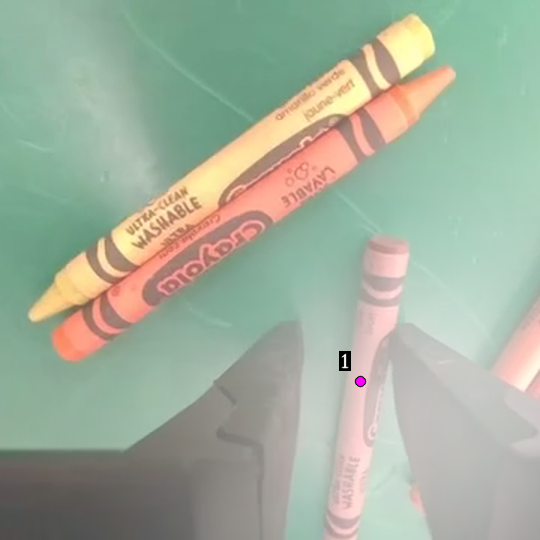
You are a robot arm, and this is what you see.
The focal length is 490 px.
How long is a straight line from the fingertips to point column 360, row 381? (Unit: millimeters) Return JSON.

{"estimate_mm": 7}

